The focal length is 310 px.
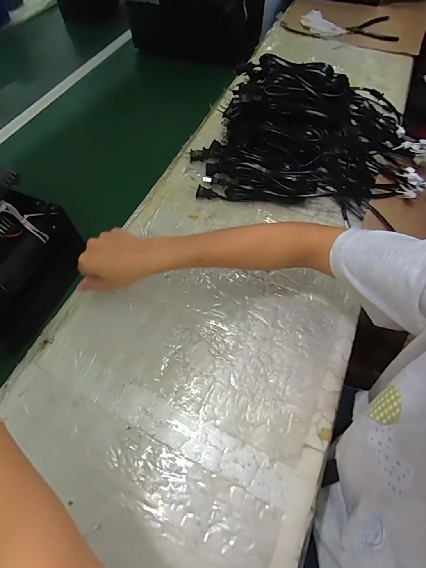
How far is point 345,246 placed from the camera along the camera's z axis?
1.225 ft

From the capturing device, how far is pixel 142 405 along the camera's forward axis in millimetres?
436

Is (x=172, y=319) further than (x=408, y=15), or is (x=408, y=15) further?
(x=408, y=15)

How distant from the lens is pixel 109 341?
47.2 cm

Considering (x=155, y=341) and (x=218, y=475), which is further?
(x=155, y=341)

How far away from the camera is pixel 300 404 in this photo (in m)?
0.441

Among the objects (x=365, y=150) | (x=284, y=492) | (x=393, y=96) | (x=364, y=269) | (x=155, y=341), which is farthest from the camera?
(x=393, y=96)

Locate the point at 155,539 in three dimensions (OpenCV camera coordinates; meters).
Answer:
(-0.065, 0.278, 0.379)

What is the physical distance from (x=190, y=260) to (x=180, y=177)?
282 millimetres

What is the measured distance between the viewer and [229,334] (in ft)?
1.579

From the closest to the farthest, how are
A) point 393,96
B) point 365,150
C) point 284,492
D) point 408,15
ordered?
point 284,492
point 365,150
point 393,96
point 408,15

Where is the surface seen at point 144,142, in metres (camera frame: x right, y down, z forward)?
(-0.252, -0.525, 1.075)

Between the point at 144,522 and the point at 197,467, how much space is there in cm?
7.9

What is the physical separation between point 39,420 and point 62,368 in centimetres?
6.7

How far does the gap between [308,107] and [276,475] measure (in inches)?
22.83

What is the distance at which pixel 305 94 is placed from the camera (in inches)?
21.14

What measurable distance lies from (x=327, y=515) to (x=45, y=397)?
16.50 inches

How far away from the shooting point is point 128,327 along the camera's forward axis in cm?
48.1

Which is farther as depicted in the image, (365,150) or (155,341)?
(365,150)

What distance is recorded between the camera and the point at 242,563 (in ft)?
1.217

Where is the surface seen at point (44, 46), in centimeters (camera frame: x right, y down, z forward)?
(-61.1, -86.5, 100.1)

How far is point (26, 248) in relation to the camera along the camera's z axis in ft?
1.542

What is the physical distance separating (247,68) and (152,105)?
507 mm
